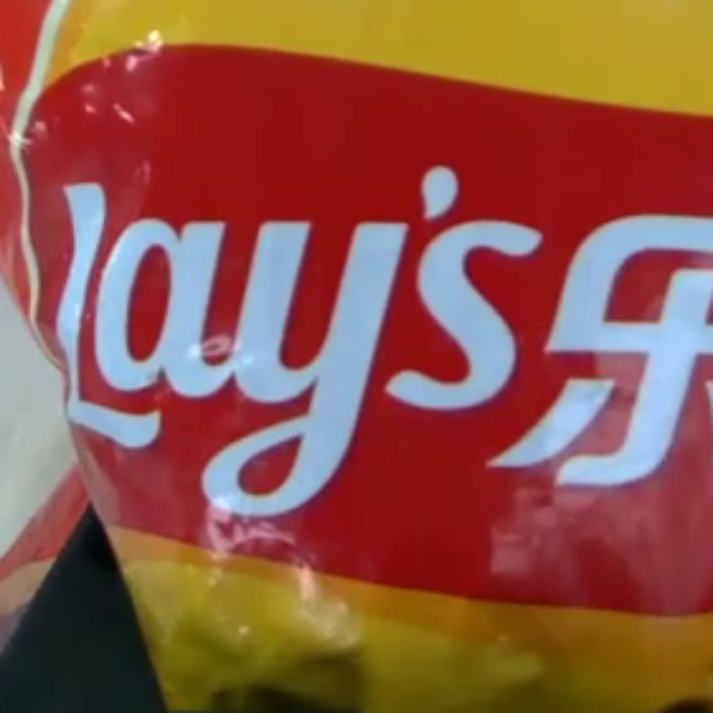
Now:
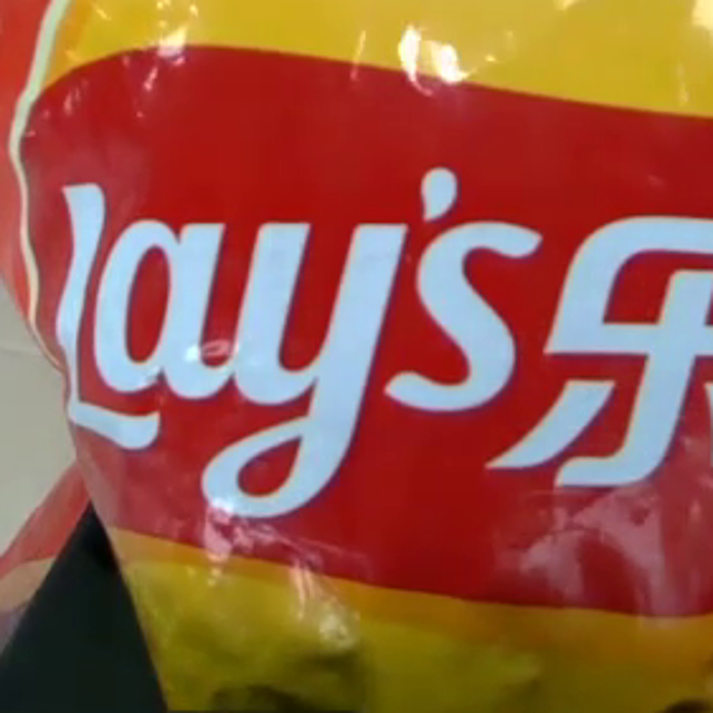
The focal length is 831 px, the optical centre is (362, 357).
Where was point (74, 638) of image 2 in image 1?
on the gripper
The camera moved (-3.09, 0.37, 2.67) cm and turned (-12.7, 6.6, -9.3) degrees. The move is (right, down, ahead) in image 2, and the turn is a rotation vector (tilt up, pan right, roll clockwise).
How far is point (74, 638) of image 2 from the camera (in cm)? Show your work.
In image 1: it moves with the camera, so can't triangulate
Depth by eye ~ 7.4 cm
